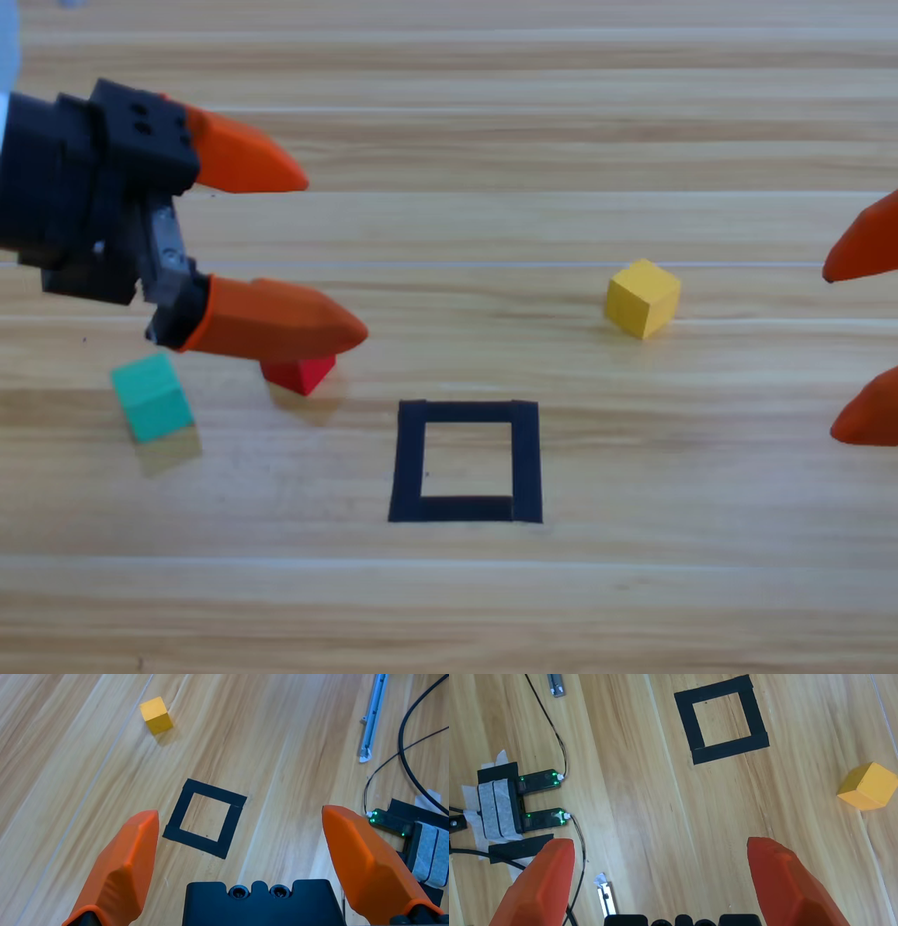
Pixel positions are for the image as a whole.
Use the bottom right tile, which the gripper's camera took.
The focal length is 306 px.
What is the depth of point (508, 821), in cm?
38.2
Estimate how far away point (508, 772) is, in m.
0.41
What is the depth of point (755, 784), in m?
0.39
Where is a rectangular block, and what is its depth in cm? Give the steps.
Position in the image: (868, 787)
Opposite edges: (848, 775), (890, 799)
Apparent size = sqrt((890 - 848)**2 + (799 - 775)**2) = 48 px
True size ~ 5.4 cm
Depth = focal length * true size / apparent size = 306 * 5.4 / 48 = 34.4 cm
